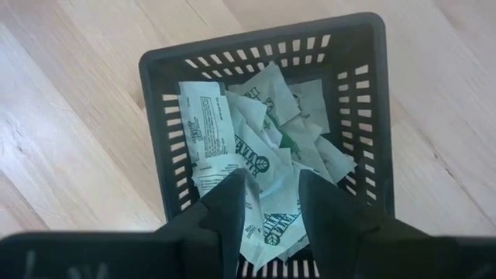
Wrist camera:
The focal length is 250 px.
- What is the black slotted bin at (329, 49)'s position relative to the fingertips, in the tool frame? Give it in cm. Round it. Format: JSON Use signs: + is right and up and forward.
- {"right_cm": 3, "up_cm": 5, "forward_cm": 4}
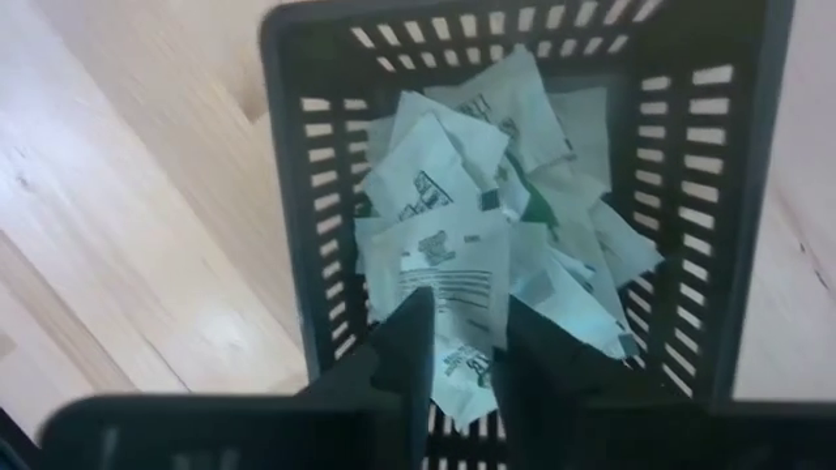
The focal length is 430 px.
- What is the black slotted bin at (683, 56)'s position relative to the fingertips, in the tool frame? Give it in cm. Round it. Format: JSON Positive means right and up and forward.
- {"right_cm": 6, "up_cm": 6, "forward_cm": 2}
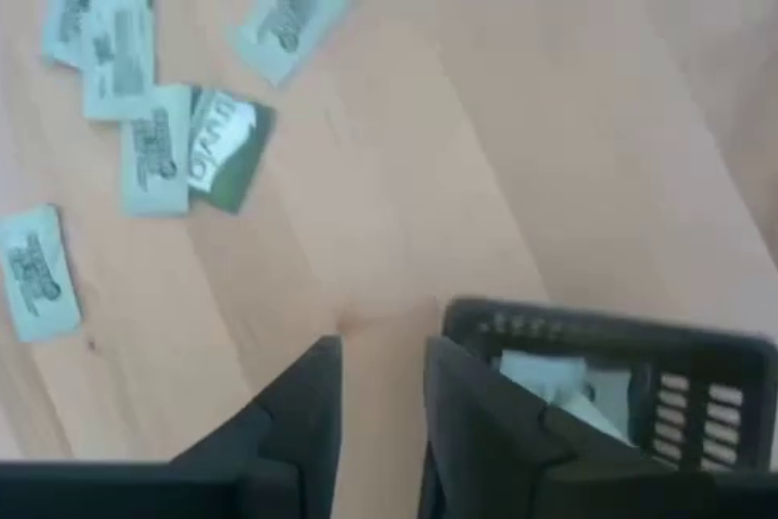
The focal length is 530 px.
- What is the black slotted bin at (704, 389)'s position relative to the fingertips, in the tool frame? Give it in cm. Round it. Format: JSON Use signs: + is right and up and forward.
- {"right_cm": 13, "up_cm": -5, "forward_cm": 8}
